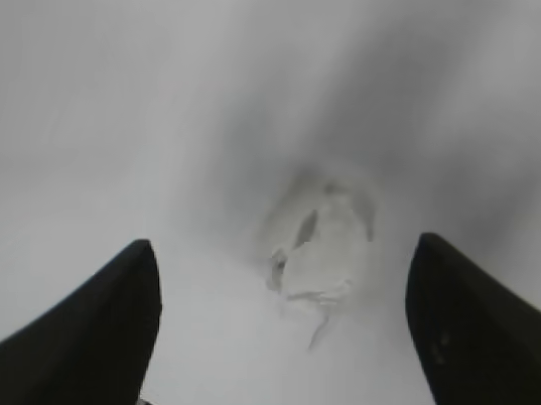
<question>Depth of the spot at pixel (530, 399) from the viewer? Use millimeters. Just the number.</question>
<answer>67</answer>
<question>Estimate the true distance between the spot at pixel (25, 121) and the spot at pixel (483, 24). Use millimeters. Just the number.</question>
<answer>180</answer>
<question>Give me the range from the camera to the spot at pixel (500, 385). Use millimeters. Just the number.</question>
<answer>76</answer>
